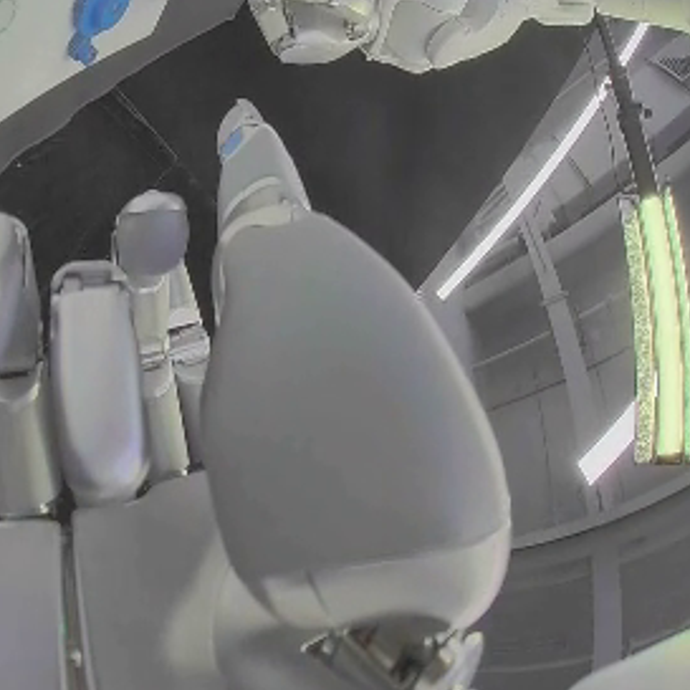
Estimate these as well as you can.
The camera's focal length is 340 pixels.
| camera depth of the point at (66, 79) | 0.19m |
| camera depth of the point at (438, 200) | 1.25m |
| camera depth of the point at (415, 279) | 1.40m |
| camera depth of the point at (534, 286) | 2.63m |
